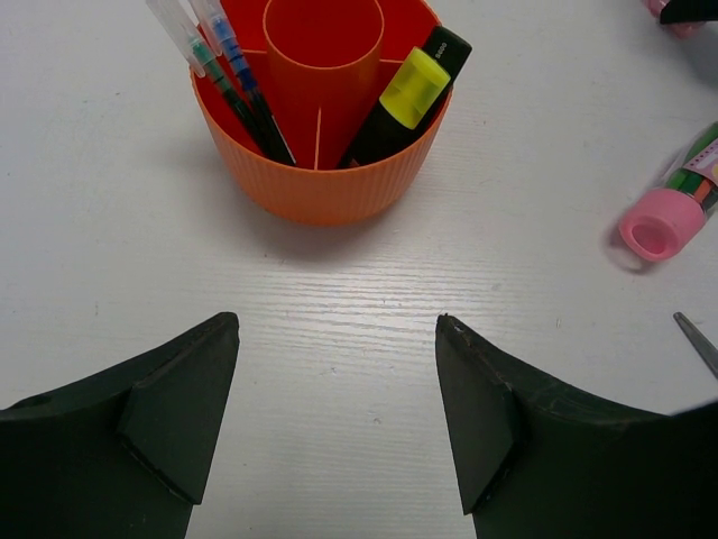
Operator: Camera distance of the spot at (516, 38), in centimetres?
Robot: Roughly 38cm.
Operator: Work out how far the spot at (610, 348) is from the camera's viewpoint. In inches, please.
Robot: Roughly 12in.
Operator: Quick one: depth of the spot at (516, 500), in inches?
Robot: Roughly 3in.
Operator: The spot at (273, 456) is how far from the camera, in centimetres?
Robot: Roughly 27cm.
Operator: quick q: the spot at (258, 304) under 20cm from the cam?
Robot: No.
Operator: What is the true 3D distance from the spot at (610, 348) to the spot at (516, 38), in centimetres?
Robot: Roughly 27cm.
